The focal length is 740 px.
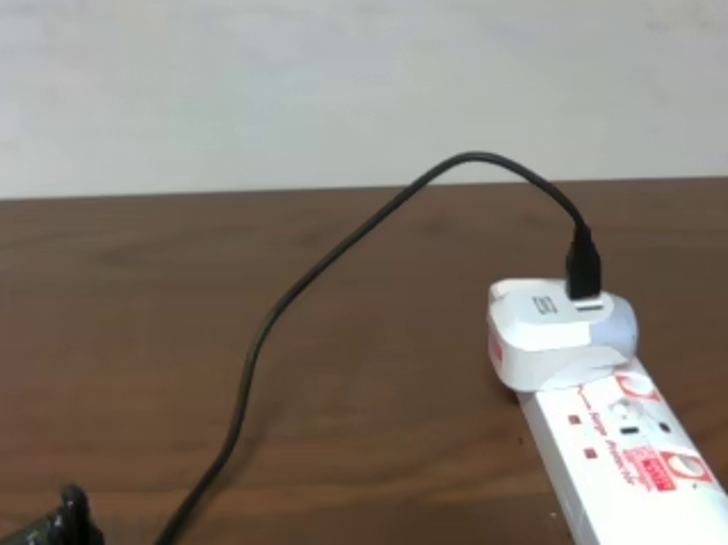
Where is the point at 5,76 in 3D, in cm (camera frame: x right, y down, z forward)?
(-25.5, -14.1, 57.2)

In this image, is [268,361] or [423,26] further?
[423,26]

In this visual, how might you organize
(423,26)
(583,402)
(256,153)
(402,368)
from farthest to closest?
(256,153)
(423,26)
(402,368)
(583,402)

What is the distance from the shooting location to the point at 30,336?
45.0 centimetres

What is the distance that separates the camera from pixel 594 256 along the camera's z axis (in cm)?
34.6

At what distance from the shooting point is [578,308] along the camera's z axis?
346 mm

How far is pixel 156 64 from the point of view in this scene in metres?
0.574

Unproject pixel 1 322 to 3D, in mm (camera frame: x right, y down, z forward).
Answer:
(-211, 30, 463)

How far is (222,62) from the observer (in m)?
0.577

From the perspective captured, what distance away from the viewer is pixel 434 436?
1.177ft

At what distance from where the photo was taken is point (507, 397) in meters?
0.382

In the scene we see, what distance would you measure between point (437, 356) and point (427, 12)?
0.288m

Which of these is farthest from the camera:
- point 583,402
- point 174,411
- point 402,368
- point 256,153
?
point 256,153

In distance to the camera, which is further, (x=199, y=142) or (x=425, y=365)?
(x=199, y=142)

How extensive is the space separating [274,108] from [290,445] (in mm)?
319

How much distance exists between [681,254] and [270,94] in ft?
1.095

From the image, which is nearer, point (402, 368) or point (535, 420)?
point (535, 420)

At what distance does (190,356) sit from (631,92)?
0.416 meters

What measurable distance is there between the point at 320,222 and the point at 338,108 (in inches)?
3.79

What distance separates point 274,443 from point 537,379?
0.129 m

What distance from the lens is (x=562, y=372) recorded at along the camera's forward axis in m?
0.340

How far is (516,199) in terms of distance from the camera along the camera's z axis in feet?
1.970

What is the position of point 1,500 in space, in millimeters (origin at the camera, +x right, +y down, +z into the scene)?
(-155, 99, 337)
